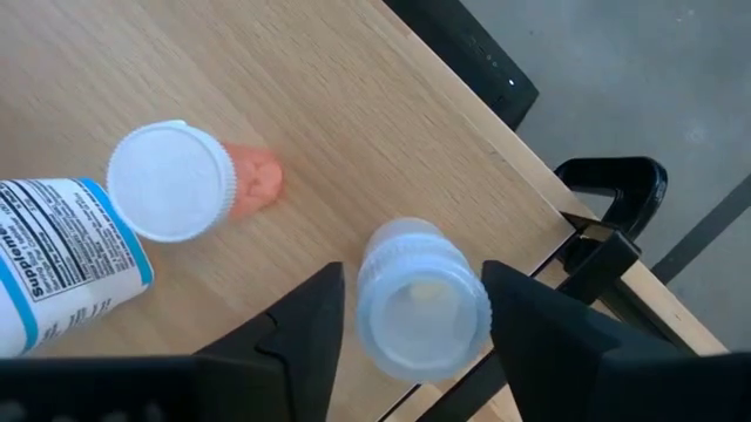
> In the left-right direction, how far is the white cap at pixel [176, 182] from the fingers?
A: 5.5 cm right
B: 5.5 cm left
B
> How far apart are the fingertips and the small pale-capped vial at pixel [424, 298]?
1.9 cm
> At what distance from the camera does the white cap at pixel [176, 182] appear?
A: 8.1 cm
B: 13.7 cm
A
